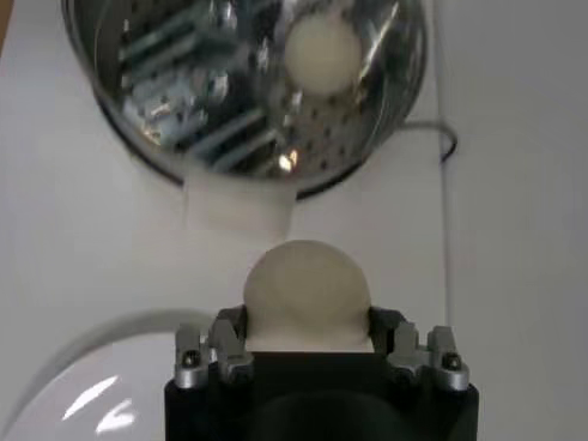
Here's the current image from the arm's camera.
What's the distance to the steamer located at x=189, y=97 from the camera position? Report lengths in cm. 38.6
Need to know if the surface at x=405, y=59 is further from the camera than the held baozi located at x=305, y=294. Yes.
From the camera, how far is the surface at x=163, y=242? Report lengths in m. 0.477
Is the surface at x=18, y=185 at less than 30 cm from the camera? No.
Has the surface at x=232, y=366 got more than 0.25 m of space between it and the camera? No.
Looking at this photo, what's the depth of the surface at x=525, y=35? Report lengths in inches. 27.3
